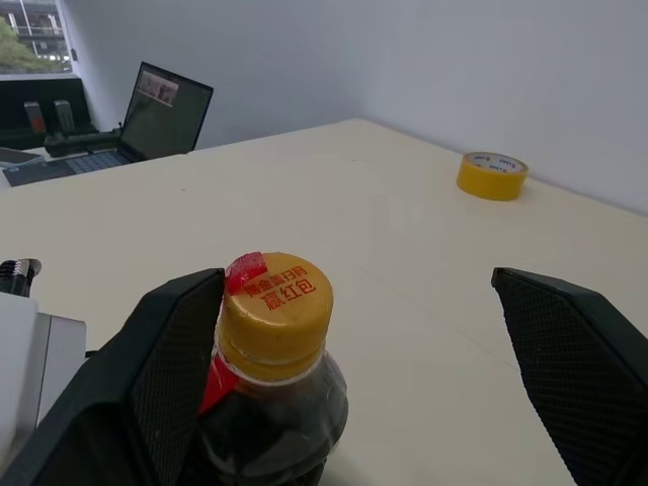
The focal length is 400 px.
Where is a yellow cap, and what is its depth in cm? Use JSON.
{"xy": [273, 324], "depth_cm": 9.5}
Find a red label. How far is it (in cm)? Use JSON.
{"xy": [248, 265], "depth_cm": 9.8}
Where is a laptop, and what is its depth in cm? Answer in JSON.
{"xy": [158, 98], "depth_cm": 87.9}
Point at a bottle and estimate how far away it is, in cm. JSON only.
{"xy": [275, 407], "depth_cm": 10.5}
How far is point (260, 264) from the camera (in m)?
0.099
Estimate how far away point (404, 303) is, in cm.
34.6
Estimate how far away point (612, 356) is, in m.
0.063
